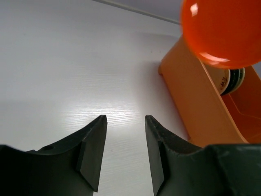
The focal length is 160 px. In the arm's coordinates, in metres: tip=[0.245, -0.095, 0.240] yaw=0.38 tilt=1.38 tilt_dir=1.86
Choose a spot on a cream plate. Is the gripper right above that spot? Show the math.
Cream plate: at (222, 80)
Where the gripper would land: (80, 153)
Gap right in the picture ≈ 0.352 m
Gap up in the picture ≈ 0.208 m
Picture right, in the arm's axes = (cos(yaw), sin(yaw)) = (cos(0.38), sin(0.38)) = (0.929, 0.371)
Picture up, in the arm's axes = (-sin(yaw), cos(yaw)) = (-0.371, 0.929)
Move = gap right × picture right + gap up × picture up = 0.352 × (0.929, 0.371) + 0.208 × (-0.371, 0.929) = (0.250, 0.324) m
Target = tip + move = (0.245, -0.095) + (0.250, 0.324) = (0.495, 0.229) m
Length of the move = √(0.250² + 0.324²) = 0.409 m
Lined up (within 0.02 m)? 0.409 ≥ 0.02, so no
